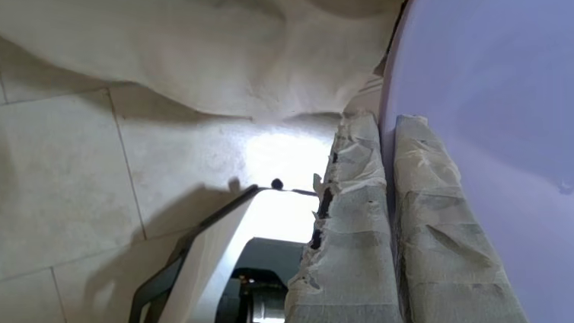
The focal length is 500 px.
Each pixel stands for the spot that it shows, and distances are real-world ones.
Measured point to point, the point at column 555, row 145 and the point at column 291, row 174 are 98.3 centimeters apart.
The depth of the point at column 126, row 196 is 105.3 centimeters.
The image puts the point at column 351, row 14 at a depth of 68.0 centimeters.
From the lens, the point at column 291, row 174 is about 115.3 centimeters away.
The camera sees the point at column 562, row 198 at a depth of 17.5 centimeters.
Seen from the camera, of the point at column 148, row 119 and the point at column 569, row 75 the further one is the point at column 148, row 119.
